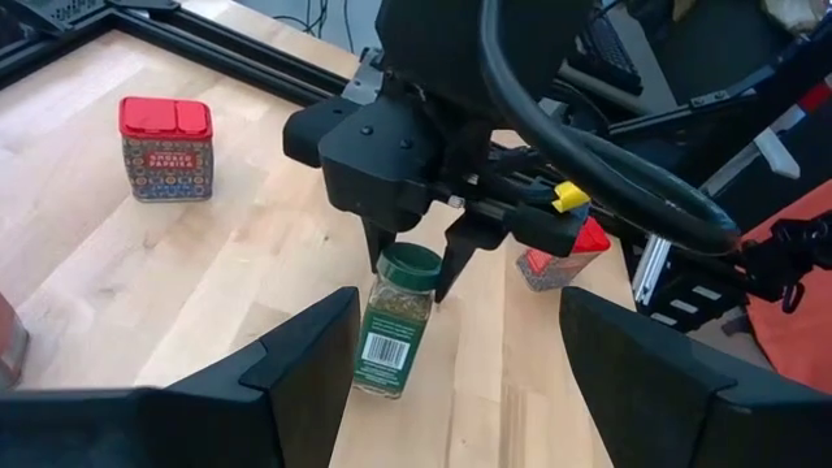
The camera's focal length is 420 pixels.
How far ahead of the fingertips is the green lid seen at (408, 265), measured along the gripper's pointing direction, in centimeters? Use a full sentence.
The axial distance from the jaws to the green lid seen at (408, 265) is 15.2cm.

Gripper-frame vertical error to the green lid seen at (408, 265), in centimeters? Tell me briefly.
Move 5.4cm down.

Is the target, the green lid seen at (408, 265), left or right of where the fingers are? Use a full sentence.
Relative to my fingers, the green lid seen at (408, 265) is on my left.

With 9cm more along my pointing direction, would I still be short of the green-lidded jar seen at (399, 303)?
yes

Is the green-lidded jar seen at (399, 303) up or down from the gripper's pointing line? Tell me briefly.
It's down.

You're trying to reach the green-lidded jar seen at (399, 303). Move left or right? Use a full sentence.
Horizontally, the green-lidded jar seen at (399, 303) is offset from the gripper to the left.

